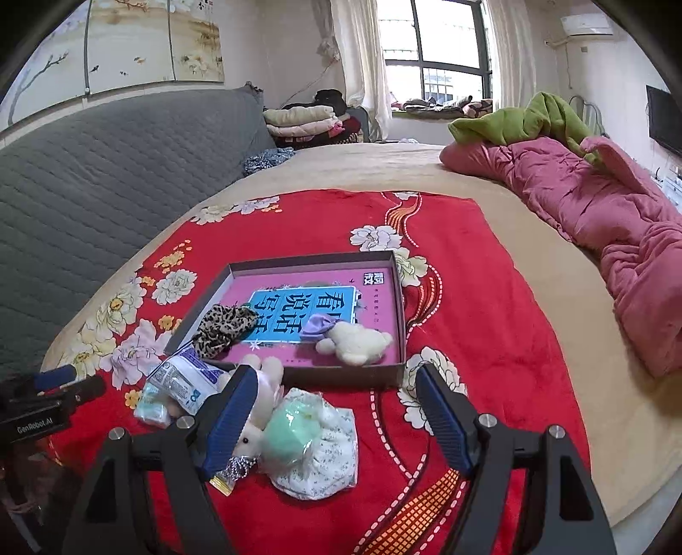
depth from camera for the leopard-print cloth near (224, 327)
No need to be exact. Answer in a sentence.
The distance between the camera and the leopard-print cloth near (224, 327) comes out to 31 cm.
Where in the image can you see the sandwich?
This photo doesn't show any sandwich.
Give me the depth of the small cream plush bear near (356, 340). No need to be exact. Use a full sentence.
The small cream plush bear near (356, 340) sits 25 cm from the camera.
What is the depth value of the green blanket near (524, 120)? No need to be exact. Use a full sentence.
The camera is separated from the green blanket near (524, 120) by 62 cm.
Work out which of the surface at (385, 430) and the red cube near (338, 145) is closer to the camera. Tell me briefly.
I can't see the red cube here.
If I'm looking through this camera, how far away is the surface at (440, 461)? No need to be exact. Use a full sentence.
From the viewpoint of this photo, the surface at (440, 461) is 18 cm away.
Which one is deeper in the image, the surface at (123, 347) or the surface at (399, 138)? Use a full sentence.
Between the surface at (399, 138) and the surface at (123, 347), the more distant from the lens is the surface at (399, 138).
How far away does the cream plush rabbit near (260, 410) sit from the point where this was shot? No need to be exact. Use a full sentence.
From the lens, the cream plush rabbit near (260, 410) is about 20 cm away.
